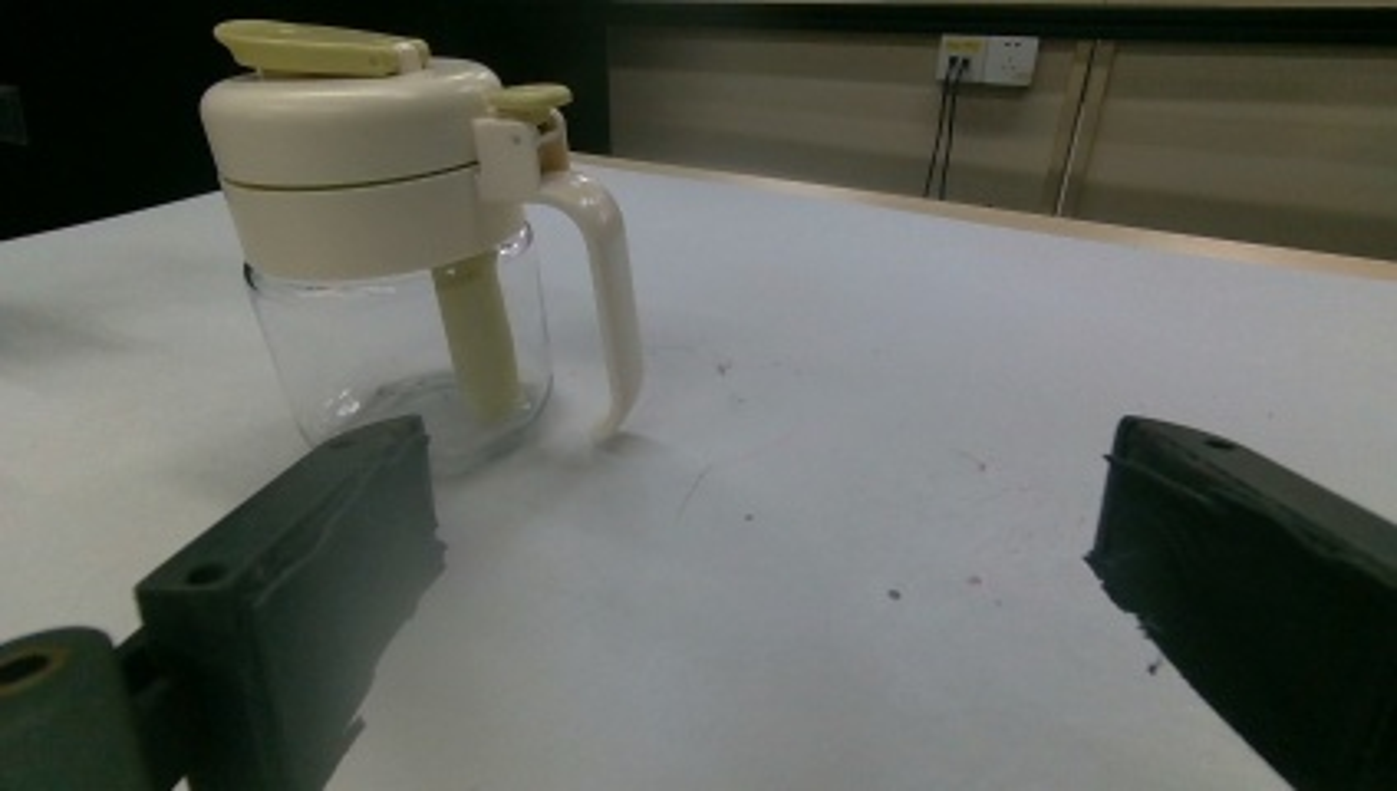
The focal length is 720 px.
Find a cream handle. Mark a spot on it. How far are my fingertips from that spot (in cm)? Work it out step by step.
Where the fingertips would meet: pixel (754, 436), depth ≈ 11.2 cm
Cream handle: pixel (568, 192), depth ≈ 19.4 cm
Ahead = object depth - fingertip depth = 19.4 - 11.2 = 8.2 cm
Right of the fingertips ≈ -4.4 cm
Down from the fingertips ≈ -6.1 cm
Distance = √(ahead² + right² + down²) = √(8.2² + (-4.4)² + (-6.1)²) = 11.1 cm
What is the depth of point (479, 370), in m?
0.219
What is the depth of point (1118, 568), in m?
0.085
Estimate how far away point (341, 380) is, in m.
0.209
